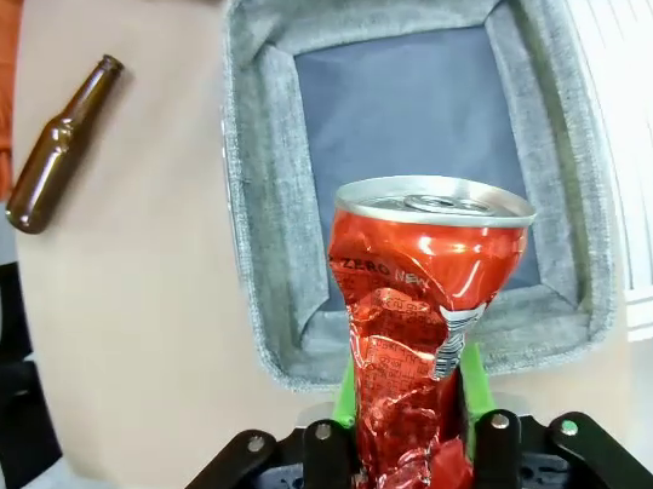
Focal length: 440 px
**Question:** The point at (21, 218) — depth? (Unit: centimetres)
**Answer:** 36.1

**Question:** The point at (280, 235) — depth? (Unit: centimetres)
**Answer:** 32.1

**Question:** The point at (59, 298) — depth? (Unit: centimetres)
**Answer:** 40.7

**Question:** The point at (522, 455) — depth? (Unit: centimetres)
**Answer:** 8.9

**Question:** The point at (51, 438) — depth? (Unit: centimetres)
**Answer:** 47.4

